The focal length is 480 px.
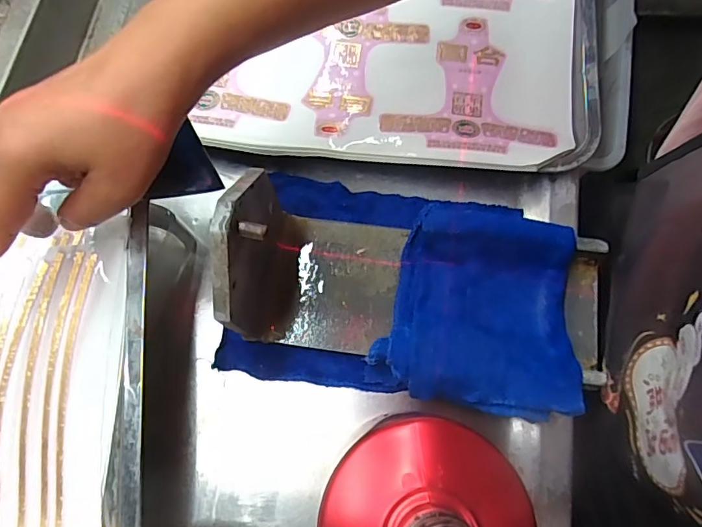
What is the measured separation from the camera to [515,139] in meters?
0.385

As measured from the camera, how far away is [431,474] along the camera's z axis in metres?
0.170

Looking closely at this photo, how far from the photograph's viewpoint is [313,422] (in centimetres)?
34.9

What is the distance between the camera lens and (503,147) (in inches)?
14.83

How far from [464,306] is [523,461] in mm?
114

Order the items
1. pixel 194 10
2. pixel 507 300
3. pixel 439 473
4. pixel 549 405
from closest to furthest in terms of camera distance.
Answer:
1. pixel 439 473
2. pixel 194 10
3. pixel 549 405
4. pixel 507 300

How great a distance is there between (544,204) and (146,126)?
0.295 metres

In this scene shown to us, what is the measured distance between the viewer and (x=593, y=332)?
0.342 meters

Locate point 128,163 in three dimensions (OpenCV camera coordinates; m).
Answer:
(-0.111, -0.050, 0.242)

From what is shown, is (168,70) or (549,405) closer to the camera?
(168,70)

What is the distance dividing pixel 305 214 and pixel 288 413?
15.3cm

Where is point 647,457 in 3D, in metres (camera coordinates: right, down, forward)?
(0.183, 0.119, 0.298)

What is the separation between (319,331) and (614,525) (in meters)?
0.275

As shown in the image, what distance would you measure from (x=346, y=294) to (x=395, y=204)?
0.083m

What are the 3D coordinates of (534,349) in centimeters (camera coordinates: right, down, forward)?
(12.0, 5.6, 31.7)

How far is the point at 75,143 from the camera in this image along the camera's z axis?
0.747 feet

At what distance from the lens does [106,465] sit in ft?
0.970

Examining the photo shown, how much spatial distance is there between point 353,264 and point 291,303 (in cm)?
5.5

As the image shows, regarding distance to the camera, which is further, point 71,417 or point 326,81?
point 326,81

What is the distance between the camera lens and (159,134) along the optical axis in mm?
243

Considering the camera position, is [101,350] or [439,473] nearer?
[439,473]

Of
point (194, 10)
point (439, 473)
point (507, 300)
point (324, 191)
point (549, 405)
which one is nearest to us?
point (439, 473)

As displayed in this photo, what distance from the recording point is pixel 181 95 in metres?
0.241
